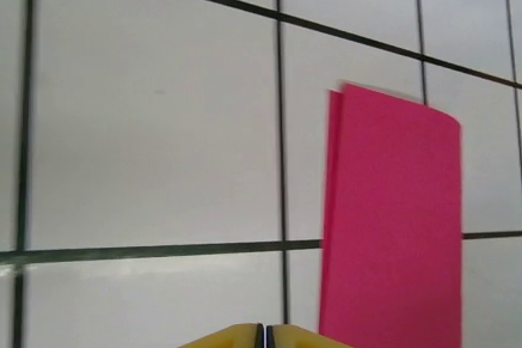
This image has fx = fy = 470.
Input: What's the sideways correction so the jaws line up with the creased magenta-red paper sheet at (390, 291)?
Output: Close to 2.4 inches right.
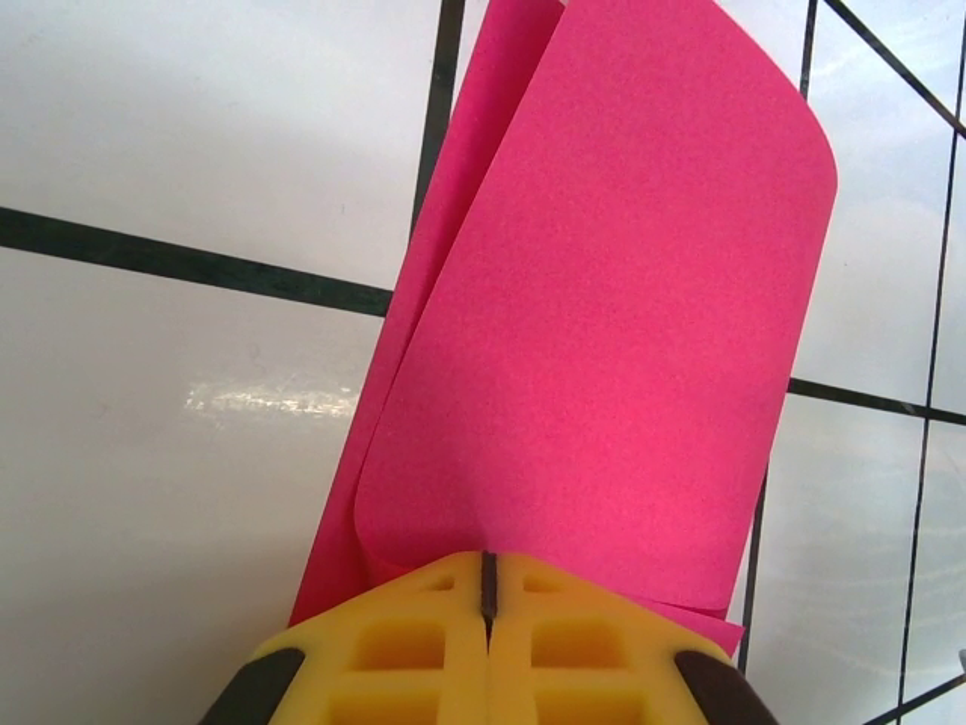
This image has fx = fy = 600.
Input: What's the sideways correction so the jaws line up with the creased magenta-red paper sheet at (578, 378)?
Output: Close to 0.6 inches right.
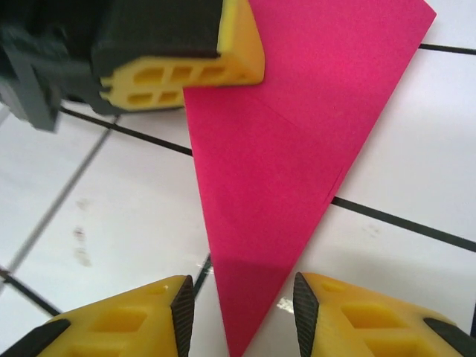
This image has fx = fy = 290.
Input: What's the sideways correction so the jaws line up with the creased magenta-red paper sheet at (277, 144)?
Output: Close to 0.6 inches right.
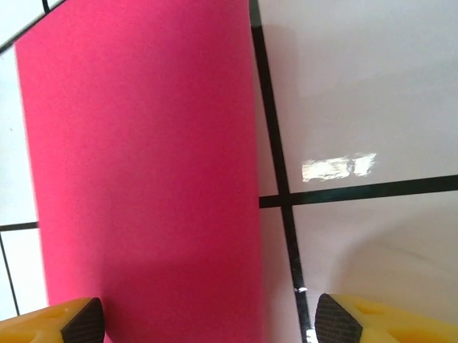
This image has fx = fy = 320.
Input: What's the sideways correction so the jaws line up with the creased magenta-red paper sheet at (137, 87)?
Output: Close to 0.8 inches left.
